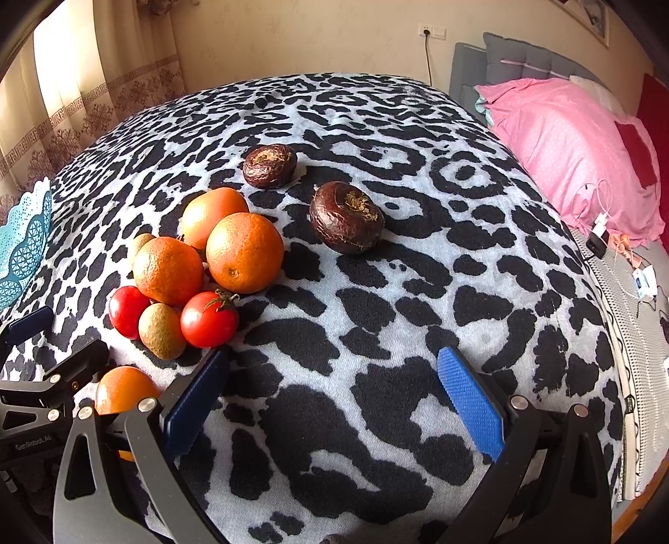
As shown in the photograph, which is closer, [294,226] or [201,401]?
[201,401]

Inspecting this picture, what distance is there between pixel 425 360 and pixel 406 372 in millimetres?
11

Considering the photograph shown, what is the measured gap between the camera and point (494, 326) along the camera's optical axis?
113mm

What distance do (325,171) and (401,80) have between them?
0.342m

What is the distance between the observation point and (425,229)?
0.152 m

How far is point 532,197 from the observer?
16.8cm

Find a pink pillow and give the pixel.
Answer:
(577, 151)

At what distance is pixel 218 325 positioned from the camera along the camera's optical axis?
10.1 cm

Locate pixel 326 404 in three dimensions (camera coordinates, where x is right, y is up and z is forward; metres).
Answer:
(-0.002, -0.054, 0.098)

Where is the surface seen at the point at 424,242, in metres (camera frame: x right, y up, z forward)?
(0.055, 0.020, 0.146)

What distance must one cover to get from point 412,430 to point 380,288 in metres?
0.070

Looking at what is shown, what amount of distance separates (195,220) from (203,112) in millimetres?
300

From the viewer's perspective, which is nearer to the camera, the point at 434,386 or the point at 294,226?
the point at 434,386

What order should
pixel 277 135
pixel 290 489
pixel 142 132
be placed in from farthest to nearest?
pixel 142 132 > pixel 277 135 > pixel 290 489

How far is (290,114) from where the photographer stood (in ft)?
0.824

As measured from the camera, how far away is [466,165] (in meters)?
0.192

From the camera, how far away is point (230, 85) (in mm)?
370

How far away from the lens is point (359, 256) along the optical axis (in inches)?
5.56
